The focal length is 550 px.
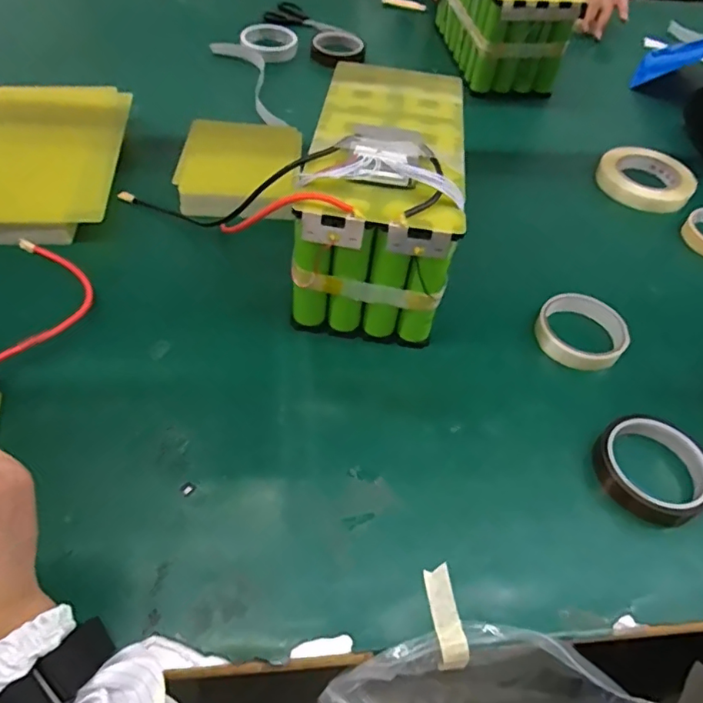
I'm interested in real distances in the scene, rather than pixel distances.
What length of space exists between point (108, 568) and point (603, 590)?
0.356 m

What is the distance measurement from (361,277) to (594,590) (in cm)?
30.6

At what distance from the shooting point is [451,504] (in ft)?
1.439

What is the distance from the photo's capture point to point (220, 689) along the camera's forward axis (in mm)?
471

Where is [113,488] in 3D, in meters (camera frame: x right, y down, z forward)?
(-0.182, 0.105, 0.421)

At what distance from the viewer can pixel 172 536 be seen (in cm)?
40.3

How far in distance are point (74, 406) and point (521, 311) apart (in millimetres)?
439

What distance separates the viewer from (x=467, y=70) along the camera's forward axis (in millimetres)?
896

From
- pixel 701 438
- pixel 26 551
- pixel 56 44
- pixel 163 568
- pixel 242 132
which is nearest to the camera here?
pixel 26 551

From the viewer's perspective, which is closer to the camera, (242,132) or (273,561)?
(273,561)

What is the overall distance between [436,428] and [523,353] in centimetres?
12.8

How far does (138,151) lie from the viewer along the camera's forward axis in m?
0.667

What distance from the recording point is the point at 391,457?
463 mm

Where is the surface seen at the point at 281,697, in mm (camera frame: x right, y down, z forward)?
(-63, 312, 497)

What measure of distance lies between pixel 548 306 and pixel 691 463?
0.646ft

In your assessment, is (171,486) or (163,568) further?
(171,486)

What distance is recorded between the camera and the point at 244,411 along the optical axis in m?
0.475

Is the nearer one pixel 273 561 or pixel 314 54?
pixel 273 561

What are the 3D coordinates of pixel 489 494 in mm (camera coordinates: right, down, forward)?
(112, 117, 447)

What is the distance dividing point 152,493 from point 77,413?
0.108 meters

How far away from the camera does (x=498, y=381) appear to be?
0.519 meters

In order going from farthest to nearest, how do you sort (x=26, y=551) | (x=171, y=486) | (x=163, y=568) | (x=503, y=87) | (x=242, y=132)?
1. (x=503, y=87)
2. (x=242, y=132)
3. (x=171, y=486)
4. (x=163, y=568)
5. (x=26, y=551)

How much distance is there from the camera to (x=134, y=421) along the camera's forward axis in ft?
1.515
